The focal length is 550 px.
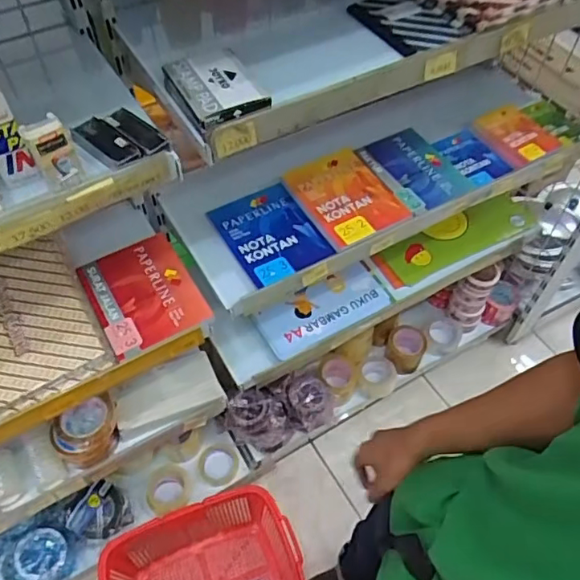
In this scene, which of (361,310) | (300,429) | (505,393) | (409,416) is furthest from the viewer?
(409,416)

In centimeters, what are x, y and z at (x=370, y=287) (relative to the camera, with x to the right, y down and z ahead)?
(18.3, -0.6, 125.4)

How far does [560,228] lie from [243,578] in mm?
1197

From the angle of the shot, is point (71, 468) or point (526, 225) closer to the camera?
point (71, 468)

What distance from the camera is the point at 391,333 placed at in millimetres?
1494

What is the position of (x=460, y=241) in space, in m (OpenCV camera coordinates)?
(0.424, -0.121, 1.374)

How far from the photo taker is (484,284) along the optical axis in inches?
56.25

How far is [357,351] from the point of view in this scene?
4.767 ft

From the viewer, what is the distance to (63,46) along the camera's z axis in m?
0.798

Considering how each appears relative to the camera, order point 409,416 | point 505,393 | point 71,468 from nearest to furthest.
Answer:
point 505,393
point 71,468
point 409,416

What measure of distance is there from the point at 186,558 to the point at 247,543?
5.83 inches

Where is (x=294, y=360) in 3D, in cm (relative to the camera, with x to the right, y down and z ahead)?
(0.9, 14.8, 116.3)

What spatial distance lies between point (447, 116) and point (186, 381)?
2.985 ft

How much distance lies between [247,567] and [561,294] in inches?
44.70

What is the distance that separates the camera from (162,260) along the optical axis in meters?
0.938

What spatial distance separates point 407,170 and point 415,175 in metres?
0.020

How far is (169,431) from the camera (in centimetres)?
106.3

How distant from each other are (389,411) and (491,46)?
1026 millimetres

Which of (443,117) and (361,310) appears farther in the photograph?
(443,117)

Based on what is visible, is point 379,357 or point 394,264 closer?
point 394,264

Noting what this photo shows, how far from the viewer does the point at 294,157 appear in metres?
1.128

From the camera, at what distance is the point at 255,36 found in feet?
3.713

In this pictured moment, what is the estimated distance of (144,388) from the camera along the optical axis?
108.6cm
